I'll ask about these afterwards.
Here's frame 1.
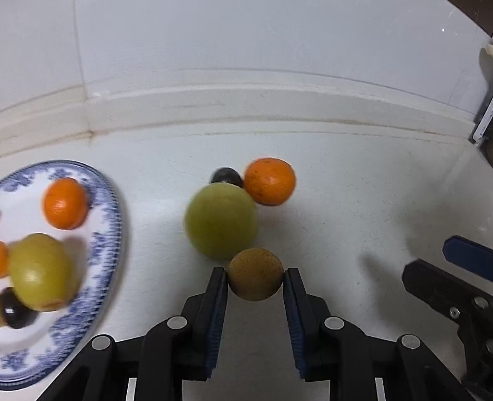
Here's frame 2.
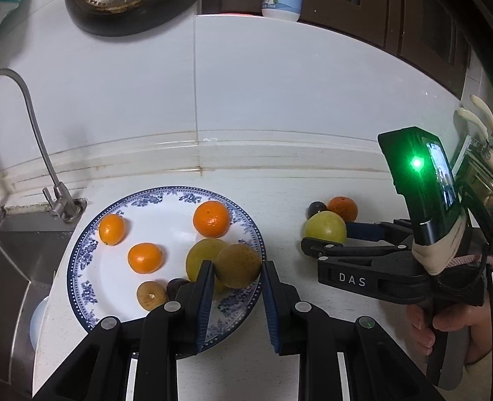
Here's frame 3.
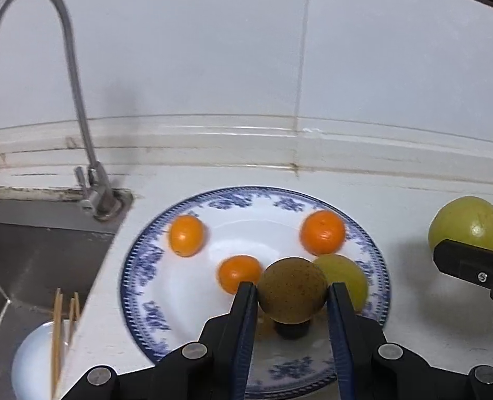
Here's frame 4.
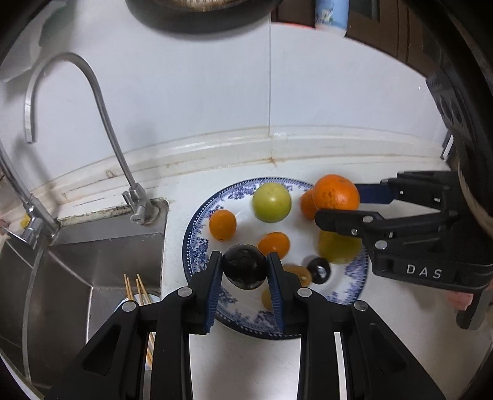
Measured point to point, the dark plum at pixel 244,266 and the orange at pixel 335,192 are 9 centimeters apart.
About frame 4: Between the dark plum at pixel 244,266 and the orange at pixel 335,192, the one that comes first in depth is the dark plum.
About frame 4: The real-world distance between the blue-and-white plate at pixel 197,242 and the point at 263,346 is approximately 13 centimeters.
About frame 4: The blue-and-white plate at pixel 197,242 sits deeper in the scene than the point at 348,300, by 6 centimeters.
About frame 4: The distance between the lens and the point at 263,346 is 14 centimeters.
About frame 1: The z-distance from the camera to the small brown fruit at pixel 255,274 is 12 centimeters.
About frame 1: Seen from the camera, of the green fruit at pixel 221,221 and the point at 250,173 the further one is the point at 250,173.
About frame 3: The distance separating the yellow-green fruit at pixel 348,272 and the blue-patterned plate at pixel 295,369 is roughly 8 centimeters.
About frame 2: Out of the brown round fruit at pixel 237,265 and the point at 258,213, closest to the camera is the brown round fruit at pixel 237,265.
